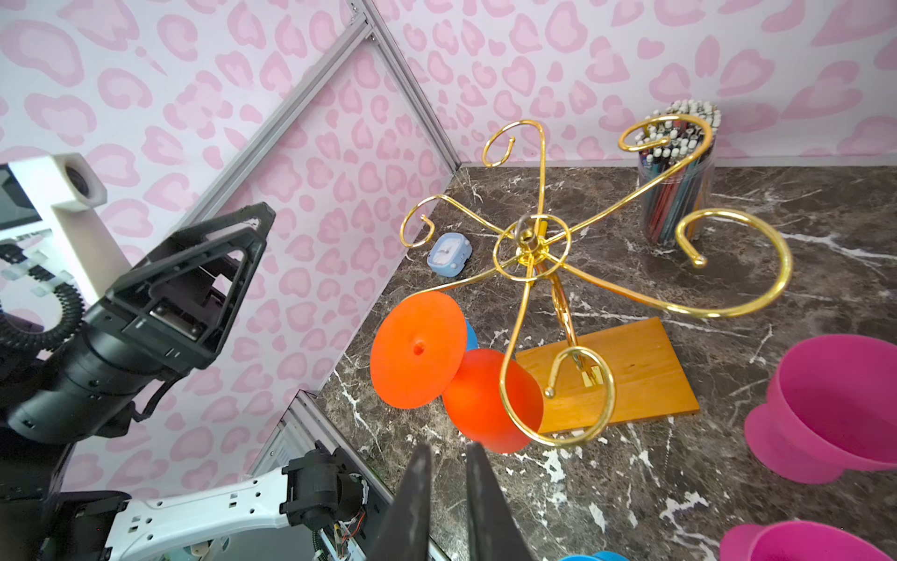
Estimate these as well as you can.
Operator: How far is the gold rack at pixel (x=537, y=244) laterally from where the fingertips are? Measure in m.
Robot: For the gold rack: 0.069 m to the right.
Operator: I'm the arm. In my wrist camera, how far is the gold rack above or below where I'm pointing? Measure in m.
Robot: It's 0.008 m up.
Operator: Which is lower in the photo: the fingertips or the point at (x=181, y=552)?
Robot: In the photo, the point at (x=181, y=552) appears lower than the fingertips.
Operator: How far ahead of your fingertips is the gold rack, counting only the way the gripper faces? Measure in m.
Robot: It's 0.151 m.
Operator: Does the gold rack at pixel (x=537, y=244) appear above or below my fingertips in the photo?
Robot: The gold rack at pixel (x=537, y=244) appears above the fingertips in the photo.
